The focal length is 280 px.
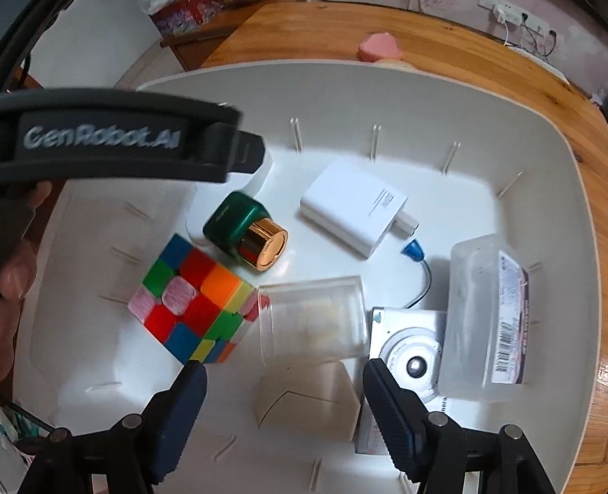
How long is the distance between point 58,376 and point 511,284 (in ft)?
0.953

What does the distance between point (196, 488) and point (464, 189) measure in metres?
0.260

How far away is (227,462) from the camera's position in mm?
121

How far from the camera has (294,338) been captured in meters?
0.169

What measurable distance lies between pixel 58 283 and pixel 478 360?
249 mm

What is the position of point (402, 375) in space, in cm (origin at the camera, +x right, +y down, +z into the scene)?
(5.5, 6.8, 13.4)

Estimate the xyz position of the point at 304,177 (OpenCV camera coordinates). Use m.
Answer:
(0.001, -0.053, 0.209)

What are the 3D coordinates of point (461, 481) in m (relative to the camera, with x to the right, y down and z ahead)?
(0.041, 0.055, 0.042)

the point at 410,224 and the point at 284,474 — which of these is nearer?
the point at 284,474

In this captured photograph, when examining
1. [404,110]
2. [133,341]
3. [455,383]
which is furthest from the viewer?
[133,341]

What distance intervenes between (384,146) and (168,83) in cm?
16.5

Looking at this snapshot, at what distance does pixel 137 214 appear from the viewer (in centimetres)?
19.8

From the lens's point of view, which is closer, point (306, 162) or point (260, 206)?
point (260, 206)

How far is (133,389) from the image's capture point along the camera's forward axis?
0.548 feet

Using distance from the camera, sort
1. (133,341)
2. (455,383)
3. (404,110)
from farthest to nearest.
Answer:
(133,341) → (404,110) → (455,383)

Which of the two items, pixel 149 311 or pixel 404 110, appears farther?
pixel 404 110

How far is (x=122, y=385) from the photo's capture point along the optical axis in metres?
0.169

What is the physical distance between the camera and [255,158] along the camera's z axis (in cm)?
11.8

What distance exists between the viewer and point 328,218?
0.565ft

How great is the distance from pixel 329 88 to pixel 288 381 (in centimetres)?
17.7

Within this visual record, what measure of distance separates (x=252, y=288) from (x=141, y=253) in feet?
0.407

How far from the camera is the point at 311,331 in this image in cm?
16.9

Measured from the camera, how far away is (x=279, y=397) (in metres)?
0.136
